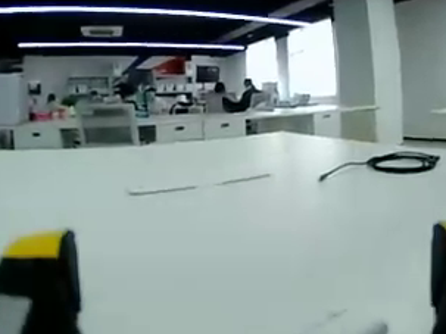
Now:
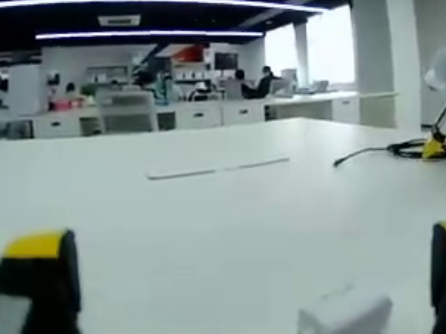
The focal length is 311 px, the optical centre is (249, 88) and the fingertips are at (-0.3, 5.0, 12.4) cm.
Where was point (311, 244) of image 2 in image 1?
[299, 265]
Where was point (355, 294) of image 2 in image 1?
[349, 320]
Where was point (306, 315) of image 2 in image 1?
out of view
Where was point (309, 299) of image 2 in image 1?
[301, 325]
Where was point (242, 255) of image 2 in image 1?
[228, 277]
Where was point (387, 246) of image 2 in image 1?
[378, 265]
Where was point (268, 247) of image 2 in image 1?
[255, 269]
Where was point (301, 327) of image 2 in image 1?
out of view
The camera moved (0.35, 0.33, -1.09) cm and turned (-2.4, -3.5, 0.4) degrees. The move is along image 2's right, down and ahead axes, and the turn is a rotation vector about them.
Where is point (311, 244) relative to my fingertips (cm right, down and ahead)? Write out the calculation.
Same point in image 1: (299, 265)
Lens distortion: too large to triangulate
Depth by eye ≈ 27.3 cm
Right of the camera ≈ 6.0 cm
Down from the camera ≈ 15.4 cm
From the fingertips = (right, down, depth) - fingertips = (6.0, 15.4, 27.3) - (-0.3, 5.0, 12.4) = (6.3, 10.4, 14.9) cm
Between the fingers? no
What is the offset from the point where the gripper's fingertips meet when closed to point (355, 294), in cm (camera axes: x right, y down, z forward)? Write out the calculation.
Same point in image 1: (349, 320)
Lens distortion: too large to triangulate
Depth by eye ≈ 14.2 cm
Right of the camera ≈ 6.1 cm
Down from the camera ≈ 11.9 cm
From the fingertips = (right, down, depth) - fingertips = (6.1, 11.9, 14.2) - (-0.3, 5.0, 12.4) = (6.4, 6.9, 1.8) cm
Between the fingers? no
